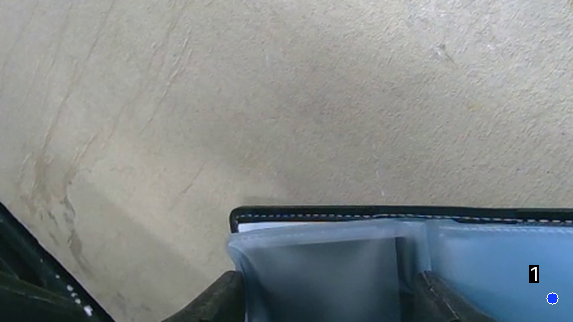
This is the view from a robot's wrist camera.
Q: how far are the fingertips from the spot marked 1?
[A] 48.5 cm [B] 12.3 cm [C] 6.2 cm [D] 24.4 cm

[C] 6.2 cm

